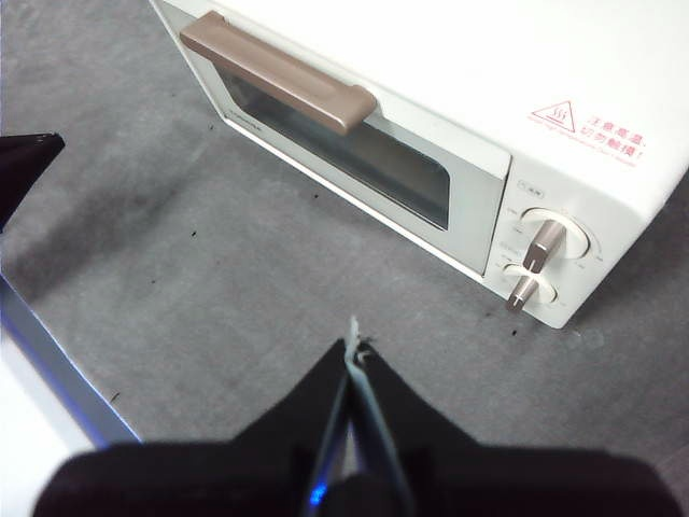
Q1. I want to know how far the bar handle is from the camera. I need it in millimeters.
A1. 256

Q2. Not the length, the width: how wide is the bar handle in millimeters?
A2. 23

